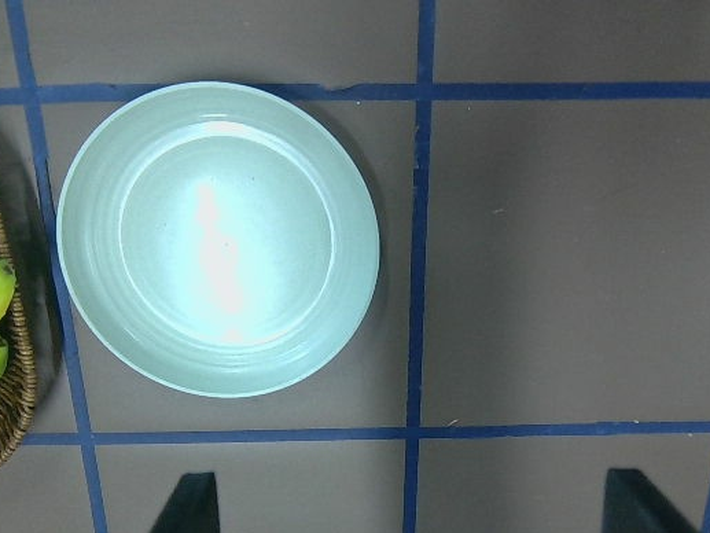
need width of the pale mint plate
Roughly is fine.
20 cm

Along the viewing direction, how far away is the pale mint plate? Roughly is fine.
41 cm

